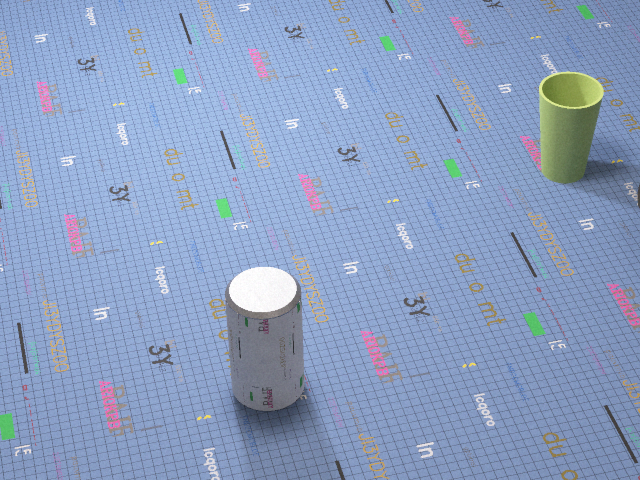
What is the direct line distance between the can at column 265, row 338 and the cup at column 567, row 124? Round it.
0.4 meters
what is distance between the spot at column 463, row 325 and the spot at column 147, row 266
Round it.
0.3 meters
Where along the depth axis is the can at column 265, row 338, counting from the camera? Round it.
1.3 meters
